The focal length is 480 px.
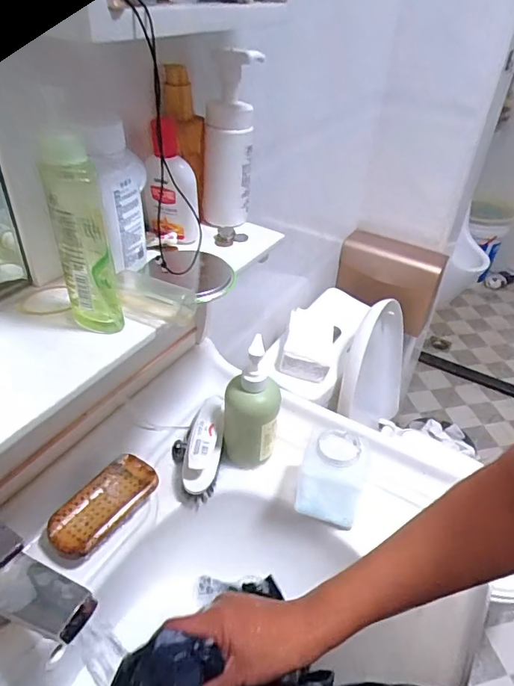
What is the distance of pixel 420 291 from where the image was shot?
4.002 ft

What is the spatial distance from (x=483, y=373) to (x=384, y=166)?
50.82 inches

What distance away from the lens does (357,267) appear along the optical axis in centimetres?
119.6

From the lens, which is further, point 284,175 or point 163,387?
point 284,175

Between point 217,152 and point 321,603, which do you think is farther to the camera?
point 217,152

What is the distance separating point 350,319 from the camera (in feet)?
3.468

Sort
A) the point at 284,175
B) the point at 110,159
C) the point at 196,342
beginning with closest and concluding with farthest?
the point at 110,159
the point at 196,342
the point at 284,175

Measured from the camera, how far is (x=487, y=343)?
7.797 ft

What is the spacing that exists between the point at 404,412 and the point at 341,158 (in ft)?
3.666

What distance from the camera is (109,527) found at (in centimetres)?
51.5

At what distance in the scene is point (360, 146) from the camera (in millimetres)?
1102

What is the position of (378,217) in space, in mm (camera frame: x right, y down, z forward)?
(353, -366, 1388)

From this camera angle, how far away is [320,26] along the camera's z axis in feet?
1.938

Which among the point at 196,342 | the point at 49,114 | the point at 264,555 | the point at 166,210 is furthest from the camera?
the point at 196,342

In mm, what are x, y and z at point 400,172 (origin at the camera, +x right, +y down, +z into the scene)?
(388, -463, 1297)

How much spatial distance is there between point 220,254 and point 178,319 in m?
0.137

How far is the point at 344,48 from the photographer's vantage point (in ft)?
2.426

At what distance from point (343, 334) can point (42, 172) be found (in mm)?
794

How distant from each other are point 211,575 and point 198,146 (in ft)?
1.699

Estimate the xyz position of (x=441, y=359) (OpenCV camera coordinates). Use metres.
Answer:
(0.821, 0.071, 2.120)

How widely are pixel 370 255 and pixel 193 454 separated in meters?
0.776

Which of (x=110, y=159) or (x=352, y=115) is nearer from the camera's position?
(x=110, y=159)

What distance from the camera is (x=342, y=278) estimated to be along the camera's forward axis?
1204 millimetres
